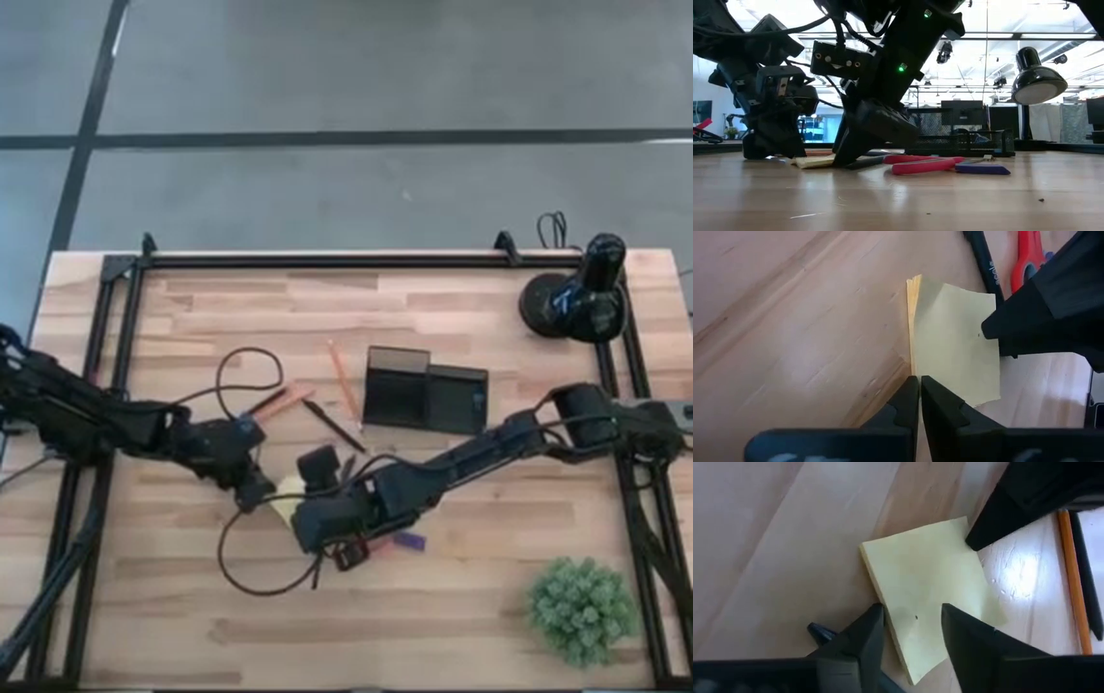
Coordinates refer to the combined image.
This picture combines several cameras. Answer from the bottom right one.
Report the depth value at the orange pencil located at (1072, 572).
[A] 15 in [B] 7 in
B

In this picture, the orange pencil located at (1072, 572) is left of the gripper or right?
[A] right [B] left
A

